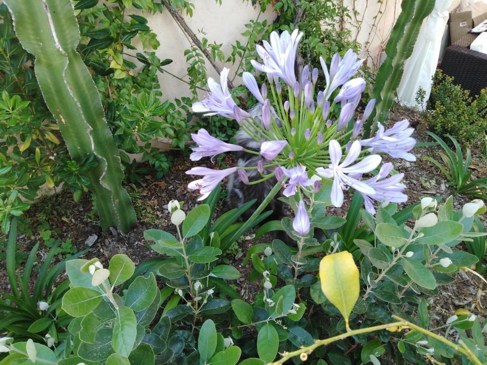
The distance between the lens and the unopened flower bud at <266, 114> is 42.0 cm.
From the image, the width of the yellow leaf at <340, 282> is estimated at 2.7 cm.
Physically, the yellow leaf at <340, 282> is about 5.5 cm in length.
